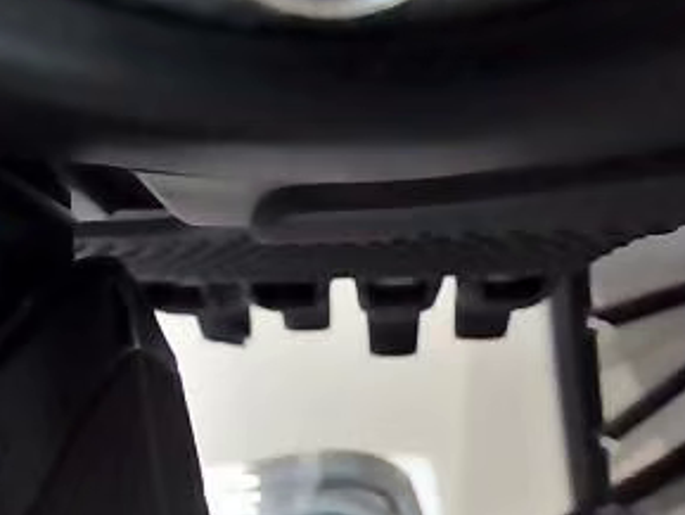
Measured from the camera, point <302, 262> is 8 centimeters away.
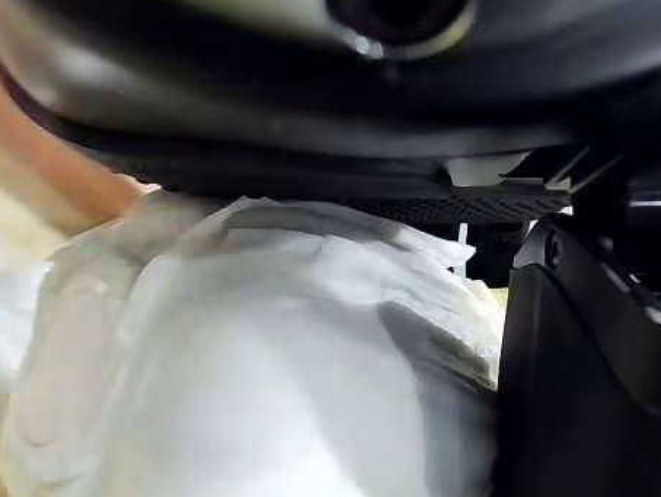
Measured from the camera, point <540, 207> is 7 centimeters away.
